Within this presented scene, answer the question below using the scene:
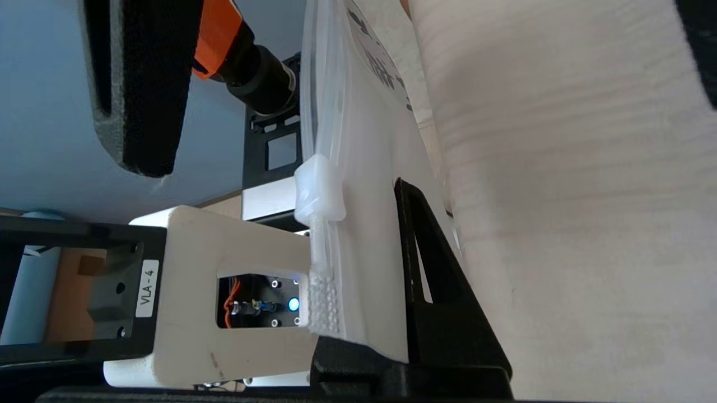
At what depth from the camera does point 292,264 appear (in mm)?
416

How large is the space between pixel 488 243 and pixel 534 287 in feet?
0.12

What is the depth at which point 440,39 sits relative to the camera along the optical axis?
28.6 cm

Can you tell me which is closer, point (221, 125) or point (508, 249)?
point (508, 249)

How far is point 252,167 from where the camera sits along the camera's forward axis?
1.928ft

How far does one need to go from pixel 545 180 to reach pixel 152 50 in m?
0.21

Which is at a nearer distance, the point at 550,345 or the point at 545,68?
the point at 550,345

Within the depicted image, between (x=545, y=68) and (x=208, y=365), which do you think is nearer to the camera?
(x=545, y=68)

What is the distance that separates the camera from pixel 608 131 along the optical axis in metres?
0.21

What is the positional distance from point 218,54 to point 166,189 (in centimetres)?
109.2

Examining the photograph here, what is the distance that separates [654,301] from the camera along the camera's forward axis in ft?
0.58

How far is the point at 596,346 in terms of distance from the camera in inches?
7.26

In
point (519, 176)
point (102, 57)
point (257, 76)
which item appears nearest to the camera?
point (102, 57)

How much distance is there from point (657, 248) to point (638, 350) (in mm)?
52

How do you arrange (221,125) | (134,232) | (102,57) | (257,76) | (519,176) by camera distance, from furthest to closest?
(221,125) > (257,76) > (134,232) > (519,176) > (102,57)

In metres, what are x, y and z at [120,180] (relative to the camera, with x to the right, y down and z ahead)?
(-0.850, -0.081, 1.274)

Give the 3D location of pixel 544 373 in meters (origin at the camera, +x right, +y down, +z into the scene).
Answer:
(0.100, 0.092, 0.193)

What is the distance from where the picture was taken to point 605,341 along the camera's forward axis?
0.601 feet

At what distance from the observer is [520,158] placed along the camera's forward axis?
229mm

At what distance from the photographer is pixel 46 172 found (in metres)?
1.16

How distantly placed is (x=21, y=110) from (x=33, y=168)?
13.20 inches

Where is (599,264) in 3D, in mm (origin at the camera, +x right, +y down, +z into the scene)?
(130, 33, 193)

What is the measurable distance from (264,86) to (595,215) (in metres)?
0.47
